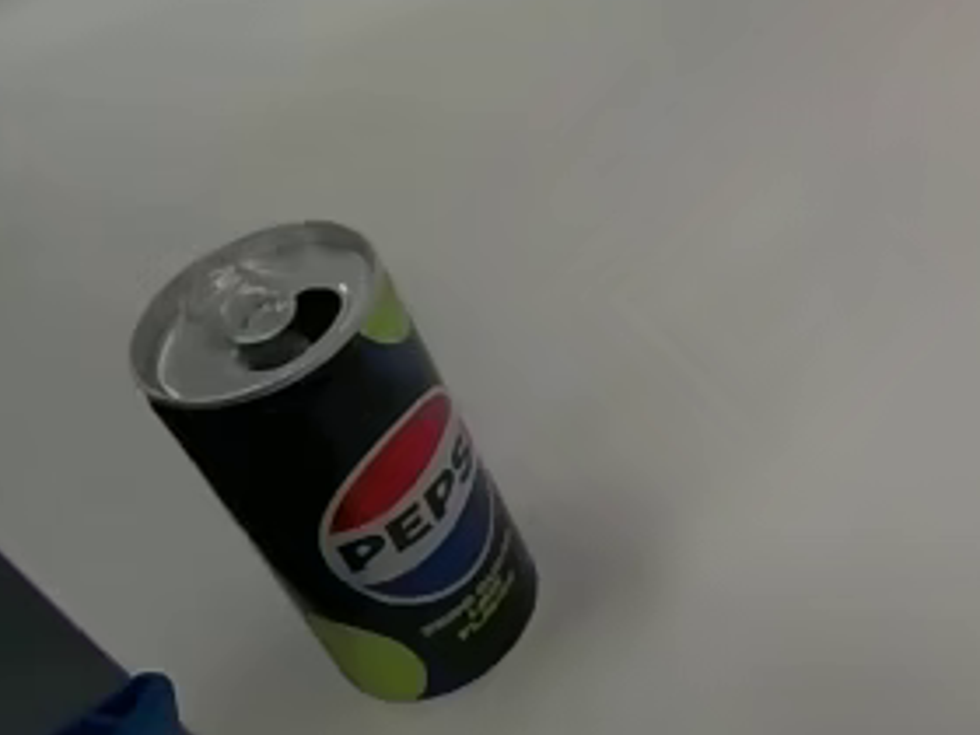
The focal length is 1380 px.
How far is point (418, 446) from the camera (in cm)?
27.7
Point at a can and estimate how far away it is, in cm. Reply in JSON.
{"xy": [341, 456], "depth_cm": 26.4}
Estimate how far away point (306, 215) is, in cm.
48.3
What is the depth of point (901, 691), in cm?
28.7
